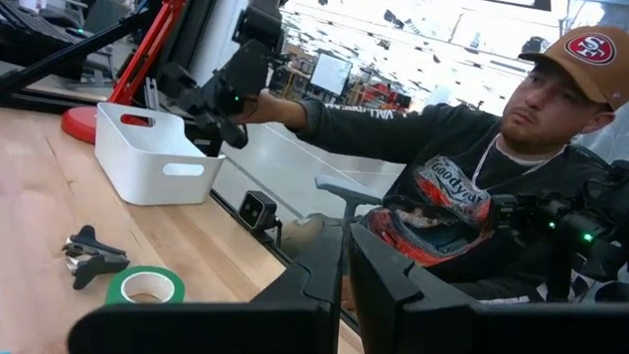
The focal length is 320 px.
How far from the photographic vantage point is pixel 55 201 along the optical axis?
355 millimetres

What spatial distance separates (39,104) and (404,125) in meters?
0.662

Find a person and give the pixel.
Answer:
(462, 187)

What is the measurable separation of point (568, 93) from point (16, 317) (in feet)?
2.120

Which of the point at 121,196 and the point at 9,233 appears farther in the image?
the point at 121,196

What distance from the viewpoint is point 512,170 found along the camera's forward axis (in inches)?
20.14

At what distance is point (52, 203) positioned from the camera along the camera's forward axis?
1.152 ft

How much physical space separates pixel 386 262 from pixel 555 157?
1.815ft

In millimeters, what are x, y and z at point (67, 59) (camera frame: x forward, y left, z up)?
(641, 495, 235)

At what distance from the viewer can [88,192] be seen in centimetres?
39.8

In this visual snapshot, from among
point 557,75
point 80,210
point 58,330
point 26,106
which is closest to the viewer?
point 58,330

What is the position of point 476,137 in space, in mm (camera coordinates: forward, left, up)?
(564, -285, 69)

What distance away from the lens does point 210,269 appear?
0.359 metres

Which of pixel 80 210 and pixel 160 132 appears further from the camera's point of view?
pixel 160 132

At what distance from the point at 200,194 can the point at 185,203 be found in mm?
25

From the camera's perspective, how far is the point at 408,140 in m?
0.612

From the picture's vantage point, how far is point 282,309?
35 mm

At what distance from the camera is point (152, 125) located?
567 millimetres
